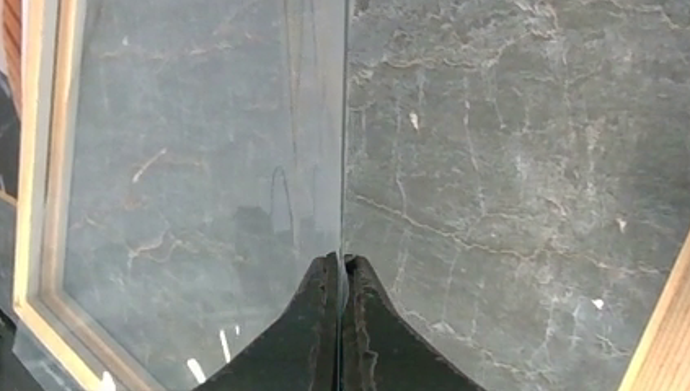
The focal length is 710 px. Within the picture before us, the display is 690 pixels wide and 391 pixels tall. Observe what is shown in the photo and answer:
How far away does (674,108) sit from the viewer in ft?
0.579

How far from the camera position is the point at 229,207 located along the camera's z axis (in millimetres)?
299

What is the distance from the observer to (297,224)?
0.273 metres

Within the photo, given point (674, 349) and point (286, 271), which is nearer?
point (674, 349)

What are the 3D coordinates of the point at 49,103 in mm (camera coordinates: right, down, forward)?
(-156, -49, 371)

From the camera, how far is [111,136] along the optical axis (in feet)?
1.155

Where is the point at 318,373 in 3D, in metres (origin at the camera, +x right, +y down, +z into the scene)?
(-0.003, 0.021, 0.085)

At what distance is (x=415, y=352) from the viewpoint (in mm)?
92

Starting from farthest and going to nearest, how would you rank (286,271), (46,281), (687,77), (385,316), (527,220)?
(46,281)
(286,271)
(527,220)
(687,77)
(385,316)

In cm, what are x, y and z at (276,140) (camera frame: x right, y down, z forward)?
(-2.6, -2.1, 27.3)

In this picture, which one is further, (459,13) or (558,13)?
(459,13)

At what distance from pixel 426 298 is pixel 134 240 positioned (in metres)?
0.175

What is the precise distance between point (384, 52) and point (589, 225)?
0.087 m

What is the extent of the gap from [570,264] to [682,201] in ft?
0.120

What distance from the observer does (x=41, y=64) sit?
36.0 centimetres

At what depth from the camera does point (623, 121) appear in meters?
0.185

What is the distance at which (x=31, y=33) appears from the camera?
359 mm

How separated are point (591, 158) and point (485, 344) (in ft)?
0.229

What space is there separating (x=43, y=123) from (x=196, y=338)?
0.481 feet

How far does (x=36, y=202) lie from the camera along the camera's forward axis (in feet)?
1.281

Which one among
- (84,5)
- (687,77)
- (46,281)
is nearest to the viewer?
(687,77)

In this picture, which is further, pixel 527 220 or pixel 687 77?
pixel 527 220

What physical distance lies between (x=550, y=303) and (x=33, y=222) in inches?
11.83
